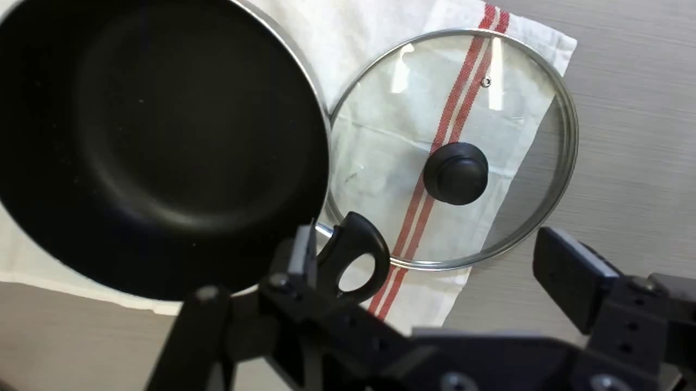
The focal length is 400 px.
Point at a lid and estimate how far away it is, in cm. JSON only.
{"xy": [455, 120], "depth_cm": 38.8}
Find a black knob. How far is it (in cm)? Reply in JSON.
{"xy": [455, 170], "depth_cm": 35.6}
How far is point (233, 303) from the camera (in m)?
0.107
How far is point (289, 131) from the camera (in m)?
0.383
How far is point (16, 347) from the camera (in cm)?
49.6
